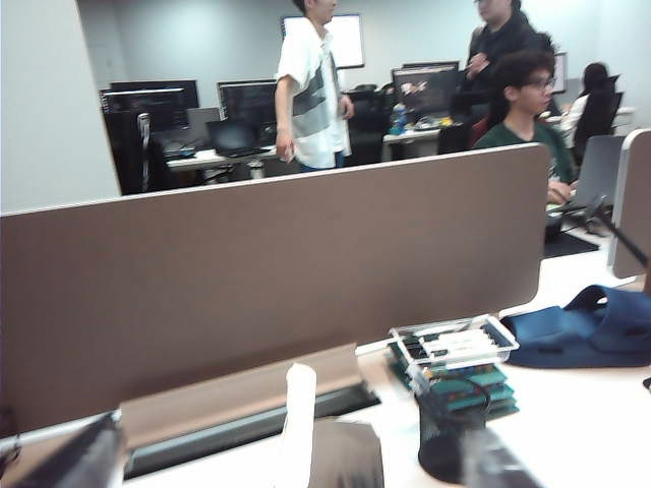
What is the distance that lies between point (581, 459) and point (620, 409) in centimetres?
13.3

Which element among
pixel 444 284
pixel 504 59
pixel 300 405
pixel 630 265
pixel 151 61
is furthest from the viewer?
pixel 151 61

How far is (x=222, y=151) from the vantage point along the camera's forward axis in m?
3.568

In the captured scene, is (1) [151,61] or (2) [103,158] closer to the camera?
(2) [103,158]

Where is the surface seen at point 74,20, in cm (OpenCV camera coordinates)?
(-101.9, -88.2, 181.6)

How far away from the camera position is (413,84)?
14.537 feet

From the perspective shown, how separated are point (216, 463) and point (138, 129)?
2349 mm

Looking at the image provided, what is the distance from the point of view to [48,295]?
61.2 centimetres

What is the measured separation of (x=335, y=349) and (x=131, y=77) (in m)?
4.488

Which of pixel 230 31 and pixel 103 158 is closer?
pixel 103 158

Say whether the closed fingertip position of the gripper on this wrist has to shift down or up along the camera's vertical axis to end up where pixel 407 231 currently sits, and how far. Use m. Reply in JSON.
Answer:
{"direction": "up", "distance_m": 0.062}

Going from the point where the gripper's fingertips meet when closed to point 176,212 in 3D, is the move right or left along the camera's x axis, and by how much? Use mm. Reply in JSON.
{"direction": "left", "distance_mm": 208}

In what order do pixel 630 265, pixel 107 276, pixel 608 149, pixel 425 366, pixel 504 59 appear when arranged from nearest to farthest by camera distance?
1. pixel 107 276
2. pixel 425 366
3. pixel 630 265
4. pixel 608 149
5. pixel 504 59

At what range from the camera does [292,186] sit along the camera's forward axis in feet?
2.243

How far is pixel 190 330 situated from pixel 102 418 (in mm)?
177

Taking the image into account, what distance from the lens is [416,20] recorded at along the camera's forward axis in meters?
4.667

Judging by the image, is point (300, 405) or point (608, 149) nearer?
point (300, 405)

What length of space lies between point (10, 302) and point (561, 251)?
122.3 centimetres

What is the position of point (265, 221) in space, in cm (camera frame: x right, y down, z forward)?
(-10.2, -3.6, 68.5)

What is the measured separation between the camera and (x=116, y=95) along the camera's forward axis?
3290 mm

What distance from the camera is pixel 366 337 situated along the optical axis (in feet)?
2.693

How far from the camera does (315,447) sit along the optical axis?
0.408 meters

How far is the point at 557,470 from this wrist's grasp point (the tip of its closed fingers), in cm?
60.4

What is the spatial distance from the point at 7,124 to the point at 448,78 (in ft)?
12.326

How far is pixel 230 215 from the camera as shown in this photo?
0.664 metres

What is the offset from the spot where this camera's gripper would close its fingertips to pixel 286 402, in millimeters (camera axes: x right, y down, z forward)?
(-67, 210, 637)

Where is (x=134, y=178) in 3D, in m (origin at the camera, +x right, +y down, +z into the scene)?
(-1.132, -0.380, 2.631)
